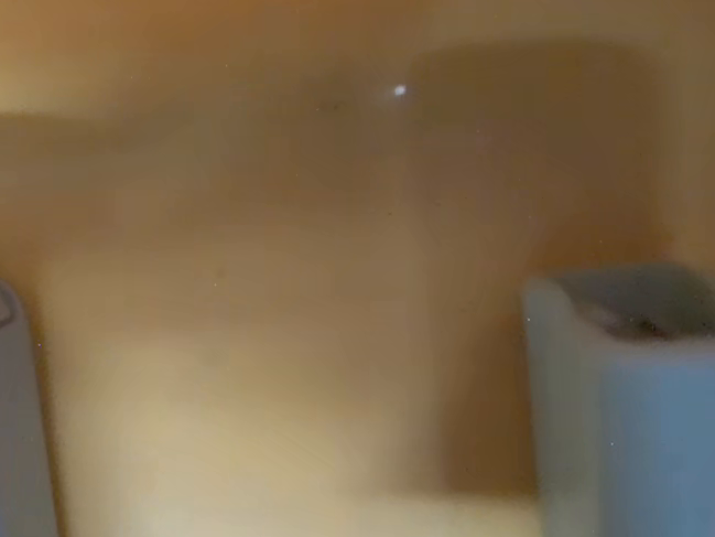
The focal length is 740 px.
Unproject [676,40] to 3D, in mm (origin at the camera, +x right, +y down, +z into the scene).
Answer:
(37, -27, 113)

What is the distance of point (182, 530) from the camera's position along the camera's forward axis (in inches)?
4.70

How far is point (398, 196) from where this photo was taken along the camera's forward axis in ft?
0.379

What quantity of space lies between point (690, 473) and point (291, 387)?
0.164ft

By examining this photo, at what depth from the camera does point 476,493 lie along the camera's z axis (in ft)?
0.406

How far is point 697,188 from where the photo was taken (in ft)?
0.391

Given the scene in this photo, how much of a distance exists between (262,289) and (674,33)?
0.060 metres

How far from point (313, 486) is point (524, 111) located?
5.9cm

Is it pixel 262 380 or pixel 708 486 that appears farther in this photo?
pixel 262 380

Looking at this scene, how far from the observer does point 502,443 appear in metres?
0.123

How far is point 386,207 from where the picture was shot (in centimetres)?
11.6

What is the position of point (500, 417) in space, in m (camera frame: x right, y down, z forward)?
(0.018, 0.020, 0.122)

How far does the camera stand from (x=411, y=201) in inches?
4.56

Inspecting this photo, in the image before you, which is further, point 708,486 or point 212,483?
point 212,483

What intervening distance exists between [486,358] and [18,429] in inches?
2.69

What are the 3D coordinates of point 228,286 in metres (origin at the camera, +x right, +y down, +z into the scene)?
(-0.019, 0.003, 0.114)

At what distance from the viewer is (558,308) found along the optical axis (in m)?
0.111

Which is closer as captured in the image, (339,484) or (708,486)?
(708,486)

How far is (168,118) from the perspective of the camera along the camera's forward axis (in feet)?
0.351

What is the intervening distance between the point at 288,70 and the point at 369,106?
13 millimetres

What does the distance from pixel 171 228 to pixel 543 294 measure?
0.051 m
